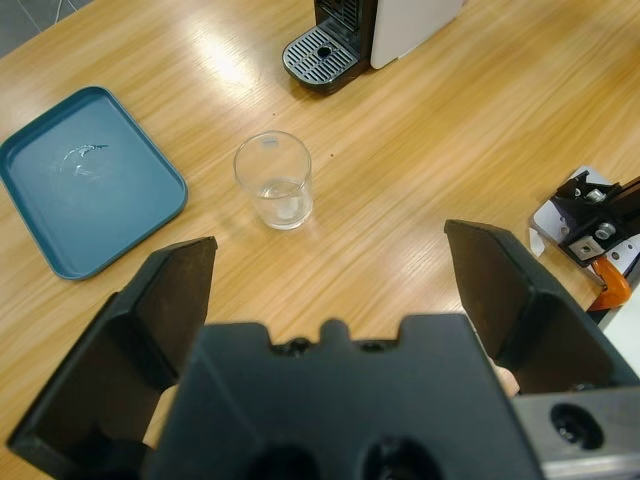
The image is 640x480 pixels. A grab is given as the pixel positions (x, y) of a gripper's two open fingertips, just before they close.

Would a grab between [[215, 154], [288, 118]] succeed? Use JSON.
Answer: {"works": false, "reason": "misses"}

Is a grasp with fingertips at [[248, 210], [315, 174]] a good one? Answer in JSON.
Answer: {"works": true}

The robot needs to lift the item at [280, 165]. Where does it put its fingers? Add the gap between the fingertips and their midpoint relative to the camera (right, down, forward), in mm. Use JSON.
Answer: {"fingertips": [[245, 207], [319, 187]], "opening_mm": 90, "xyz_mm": [-52, -73, 351]}

